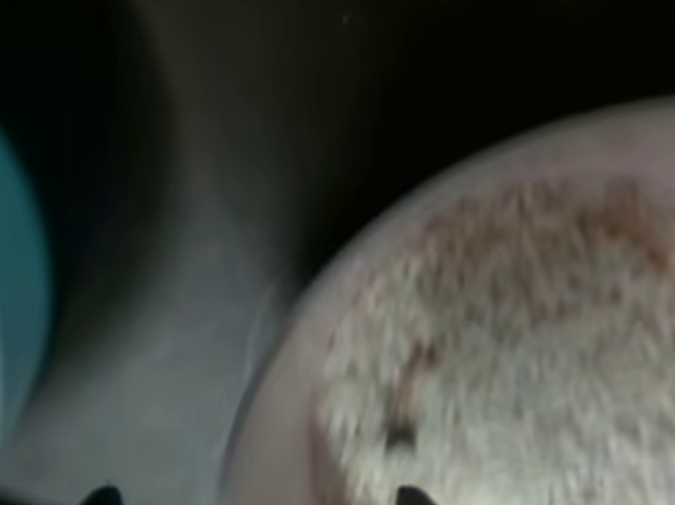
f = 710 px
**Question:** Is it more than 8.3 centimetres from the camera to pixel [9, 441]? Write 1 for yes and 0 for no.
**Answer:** 1

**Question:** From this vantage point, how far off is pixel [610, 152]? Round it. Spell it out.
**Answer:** thirteen centimetres

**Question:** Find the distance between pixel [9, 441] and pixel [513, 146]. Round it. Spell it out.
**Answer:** twelve centimetres

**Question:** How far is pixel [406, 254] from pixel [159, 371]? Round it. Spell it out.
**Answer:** five centimetres

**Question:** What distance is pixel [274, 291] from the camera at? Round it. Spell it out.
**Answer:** fourteen centimetres

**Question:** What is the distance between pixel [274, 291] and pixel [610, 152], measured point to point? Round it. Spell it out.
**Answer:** six centimetres

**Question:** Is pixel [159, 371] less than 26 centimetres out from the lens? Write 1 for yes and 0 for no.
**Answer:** 1

